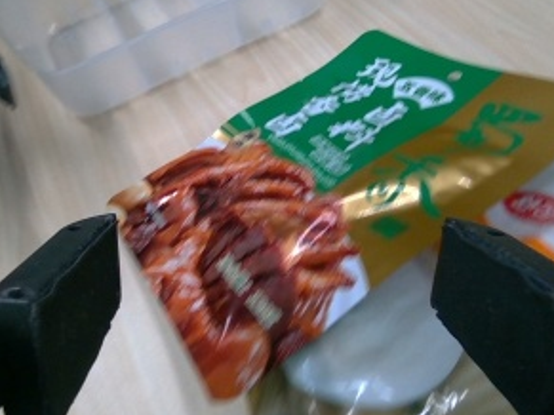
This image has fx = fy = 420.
### Give me the depth of pixel (402, 132).
A. 0.235 metres
B. 0.118 metres
A

### For this image, determine the depth of the pouch at (309, 206).
A. 0.425 metres
B. 0.206 metres
B

### i need the depth for pixel (476, 358)
A. 0.028 metres
B. 0.049 metres
C. 0.087 metres
C

